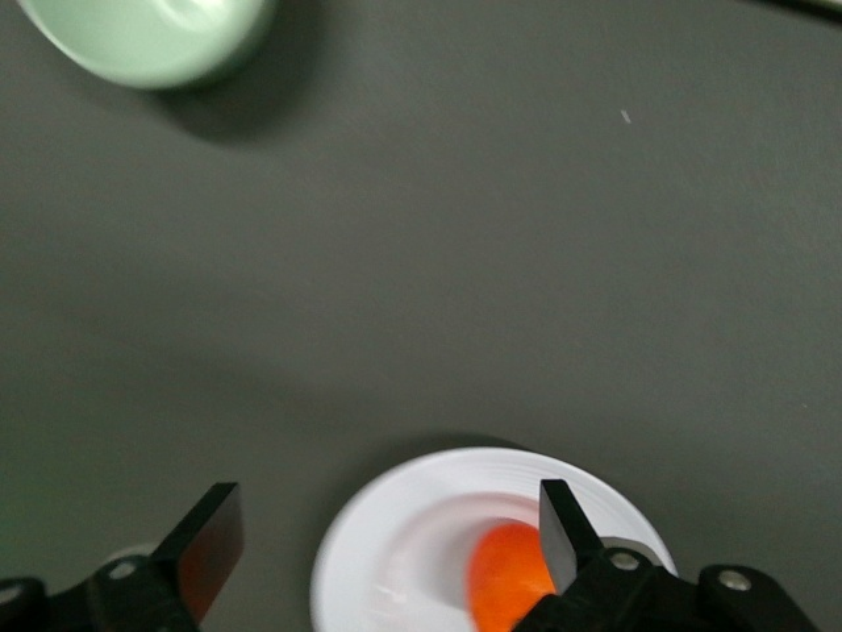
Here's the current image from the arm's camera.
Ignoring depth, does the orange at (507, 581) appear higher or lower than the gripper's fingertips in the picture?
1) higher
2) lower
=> 2
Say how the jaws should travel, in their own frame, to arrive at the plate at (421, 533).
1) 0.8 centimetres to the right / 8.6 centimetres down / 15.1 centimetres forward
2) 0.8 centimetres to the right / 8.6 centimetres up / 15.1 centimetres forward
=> 1
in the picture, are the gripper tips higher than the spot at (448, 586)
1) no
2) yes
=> 2
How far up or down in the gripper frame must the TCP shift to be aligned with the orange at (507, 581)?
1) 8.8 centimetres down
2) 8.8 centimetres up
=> 1
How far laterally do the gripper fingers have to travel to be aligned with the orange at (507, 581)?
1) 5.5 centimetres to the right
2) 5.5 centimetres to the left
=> 1
